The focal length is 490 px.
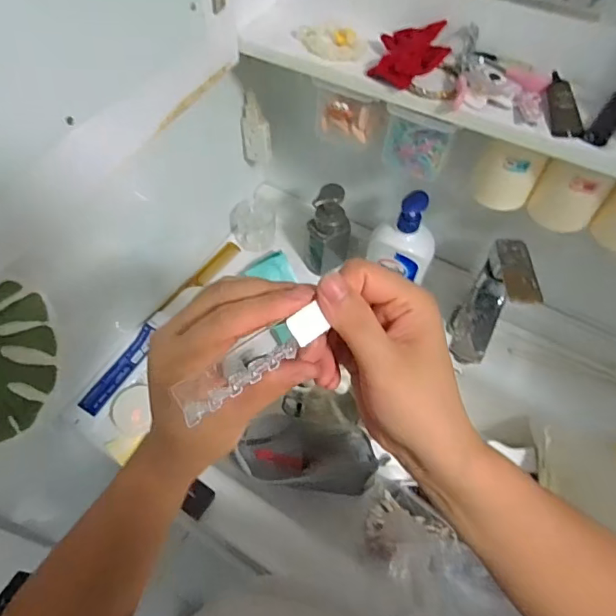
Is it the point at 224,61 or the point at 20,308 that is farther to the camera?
the point at 224,61

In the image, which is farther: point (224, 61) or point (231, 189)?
point (231, 189)

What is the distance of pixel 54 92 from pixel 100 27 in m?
0.081

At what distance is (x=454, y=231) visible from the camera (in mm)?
767

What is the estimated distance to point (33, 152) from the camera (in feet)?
1.255

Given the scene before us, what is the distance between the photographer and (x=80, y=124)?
1.373 ft

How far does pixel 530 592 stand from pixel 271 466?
0.475 meters

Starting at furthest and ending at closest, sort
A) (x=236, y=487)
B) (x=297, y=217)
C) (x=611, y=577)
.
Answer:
(x=297, y=217)
(x=236, y=487)
(x=611, y=577)

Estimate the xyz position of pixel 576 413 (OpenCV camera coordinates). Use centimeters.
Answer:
(35.2, 13.7, 68.8)

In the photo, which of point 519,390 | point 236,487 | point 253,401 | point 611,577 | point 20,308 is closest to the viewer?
point 253,401

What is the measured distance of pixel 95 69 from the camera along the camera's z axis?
422 millimetres

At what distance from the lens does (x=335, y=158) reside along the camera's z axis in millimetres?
768

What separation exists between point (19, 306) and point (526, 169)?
1.740 feet

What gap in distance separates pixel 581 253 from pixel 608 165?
24.1cm

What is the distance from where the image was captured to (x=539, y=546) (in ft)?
0.920

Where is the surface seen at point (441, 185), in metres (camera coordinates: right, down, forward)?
(0.197, -0.188, 0.749)

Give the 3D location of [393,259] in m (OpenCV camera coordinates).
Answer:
(0.116, -0.071, 0.696)

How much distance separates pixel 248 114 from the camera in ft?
2.223

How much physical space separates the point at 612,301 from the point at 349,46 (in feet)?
1.553

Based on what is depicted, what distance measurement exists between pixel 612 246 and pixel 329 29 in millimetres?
389

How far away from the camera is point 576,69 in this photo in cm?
49.2

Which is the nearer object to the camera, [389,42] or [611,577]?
[611,577]

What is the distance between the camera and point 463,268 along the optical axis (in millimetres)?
778
